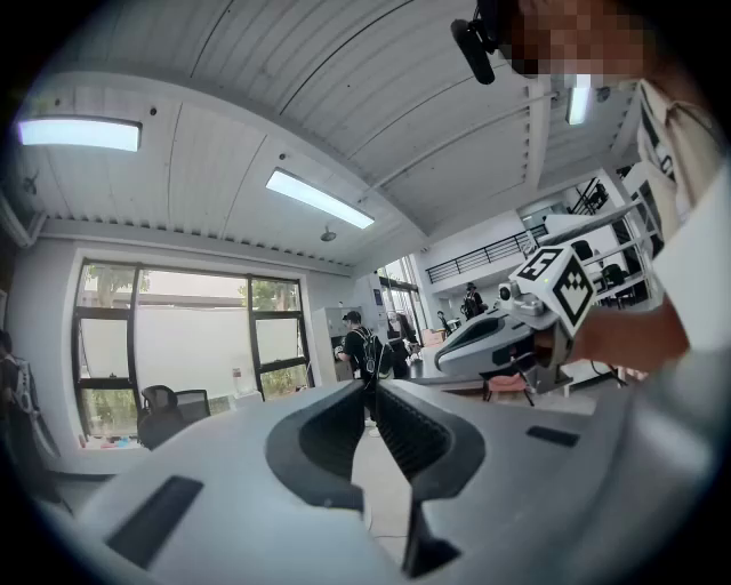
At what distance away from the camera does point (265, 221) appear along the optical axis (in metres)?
1.947

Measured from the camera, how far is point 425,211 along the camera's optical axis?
8.094 ft

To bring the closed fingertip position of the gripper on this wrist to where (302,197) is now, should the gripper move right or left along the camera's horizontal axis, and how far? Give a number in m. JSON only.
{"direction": "left", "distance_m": 0.578}

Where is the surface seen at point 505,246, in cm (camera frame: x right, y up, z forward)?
(567.1, 196.9, 585.4)

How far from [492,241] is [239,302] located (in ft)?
27.941

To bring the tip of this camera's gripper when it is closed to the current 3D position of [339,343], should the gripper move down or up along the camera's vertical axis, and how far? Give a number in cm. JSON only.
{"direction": "down", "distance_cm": 76.2}

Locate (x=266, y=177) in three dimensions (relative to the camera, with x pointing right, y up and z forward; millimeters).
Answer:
(-994, 1148, 1363)

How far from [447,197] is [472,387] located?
111.56 inches

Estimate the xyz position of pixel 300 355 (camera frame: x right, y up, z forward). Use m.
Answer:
(-1.190, -1.110, 2.862)

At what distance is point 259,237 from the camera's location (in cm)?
221.6

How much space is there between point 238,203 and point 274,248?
3.578 feet

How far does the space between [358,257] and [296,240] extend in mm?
1451

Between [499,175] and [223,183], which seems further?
[499,175]

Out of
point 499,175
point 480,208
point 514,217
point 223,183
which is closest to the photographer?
point 223,183

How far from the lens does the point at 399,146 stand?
1352 mm

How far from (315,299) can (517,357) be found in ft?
10.426

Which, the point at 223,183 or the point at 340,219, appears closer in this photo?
the point at 223,183

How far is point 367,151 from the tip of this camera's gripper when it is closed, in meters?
1.882

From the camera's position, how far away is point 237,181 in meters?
1.267

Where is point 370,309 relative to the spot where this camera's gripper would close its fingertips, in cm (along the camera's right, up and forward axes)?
(6.5, -32.2, 410.5)

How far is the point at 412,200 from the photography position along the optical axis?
7.102 ft

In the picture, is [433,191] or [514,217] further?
[514,217]

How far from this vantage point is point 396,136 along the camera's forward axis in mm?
1238

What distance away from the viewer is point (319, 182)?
1609 millimetres

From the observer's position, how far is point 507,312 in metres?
0.179

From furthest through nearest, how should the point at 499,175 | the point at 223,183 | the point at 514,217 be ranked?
the point at 514,217
the point at 499,175
the point at 223,183

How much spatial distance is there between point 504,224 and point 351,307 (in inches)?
287.59
